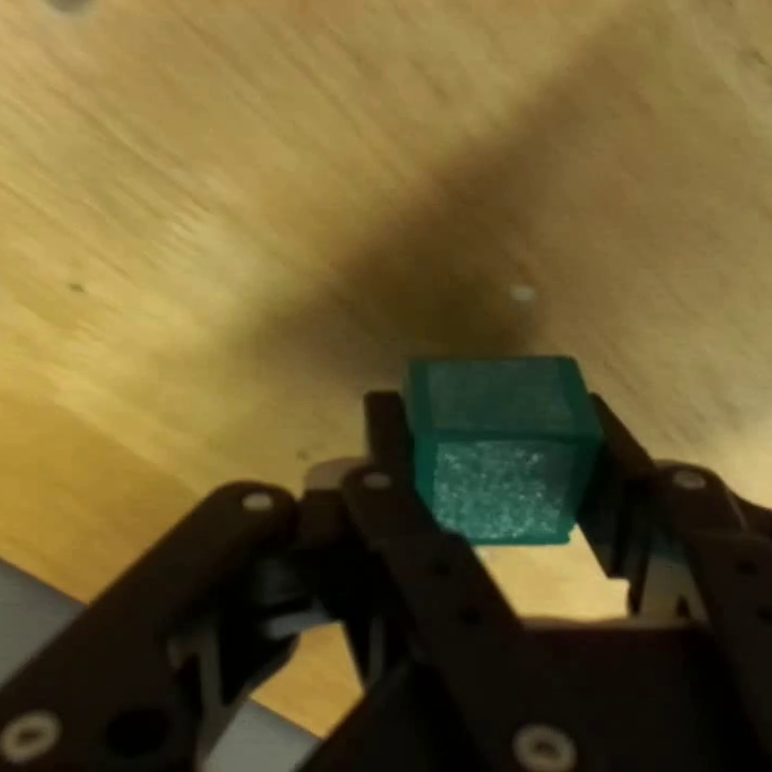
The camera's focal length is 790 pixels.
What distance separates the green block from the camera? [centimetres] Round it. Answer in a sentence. Relative to the camera, the green block sits at a depth of 15 centimeters.
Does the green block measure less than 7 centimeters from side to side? Yes
